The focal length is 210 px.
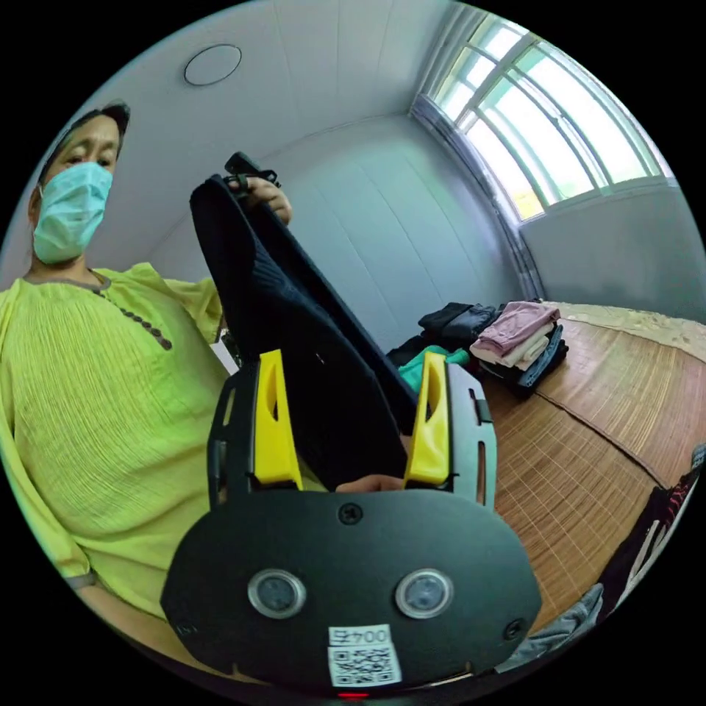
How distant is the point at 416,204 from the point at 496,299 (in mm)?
1230

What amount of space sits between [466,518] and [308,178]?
243.4cm

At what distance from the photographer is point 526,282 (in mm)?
1545

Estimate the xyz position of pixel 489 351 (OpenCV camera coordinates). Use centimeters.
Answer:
(49.3, -2.8, 66.0)

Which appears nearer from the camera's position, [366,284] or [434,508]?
[434,508]

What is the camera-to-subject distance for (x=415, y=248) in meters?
1.689

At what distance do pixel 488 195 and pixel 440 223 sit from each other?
2.123 feet

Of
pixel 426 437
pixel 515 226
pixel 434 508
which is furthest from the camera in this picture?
pixel 515 226

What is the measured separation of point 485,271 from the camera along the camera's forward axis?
1.717 m

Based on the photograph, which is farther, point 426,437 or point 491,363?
point 491,363

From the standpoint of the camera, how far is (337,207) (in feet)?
5.294

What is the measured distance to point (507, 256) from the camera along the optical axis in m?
1.664

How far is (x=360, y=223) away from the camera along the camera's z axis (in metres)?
1.644

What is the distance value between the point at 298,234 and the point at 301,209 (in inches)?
11.01

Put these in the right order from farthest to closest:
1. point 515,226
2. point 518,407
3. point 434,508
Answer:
1. point 515,226
2. point 518,407
3. point 434,508

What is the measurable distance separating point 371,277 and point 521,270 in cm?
154.5

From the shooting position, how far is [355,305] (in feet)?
5.904

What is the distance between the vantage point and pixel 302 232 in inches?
65.70

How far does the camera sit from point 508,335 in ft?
1.950

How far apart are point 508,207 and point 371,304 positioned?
5.784 ft

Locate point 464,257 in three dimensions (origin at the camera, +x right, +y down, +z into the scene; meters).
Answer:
(1.067, -0.982, 1.699)

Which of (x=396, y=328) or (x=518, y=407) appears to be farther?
(x=396, y=328)

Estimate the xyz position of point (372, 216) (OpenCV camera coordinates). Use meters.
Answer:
(0.163, -1.304, 1.628)
